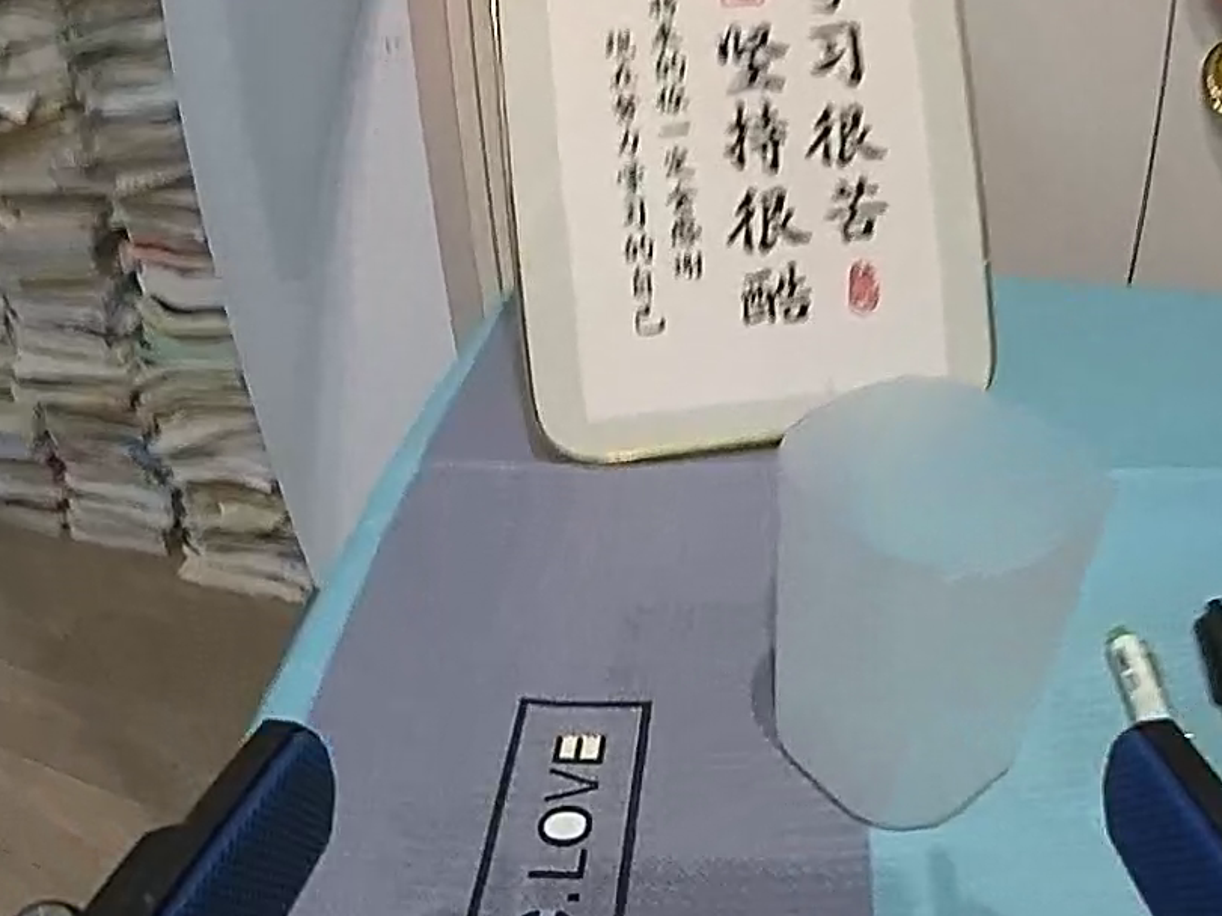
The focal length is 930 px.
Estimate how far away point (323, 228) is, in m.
0.67
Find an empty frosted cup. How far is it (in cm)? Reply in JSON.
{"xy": [930, 597], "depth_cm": 18.4}
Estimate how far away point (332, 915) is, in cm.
19.8
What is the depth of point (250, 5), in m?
0.56
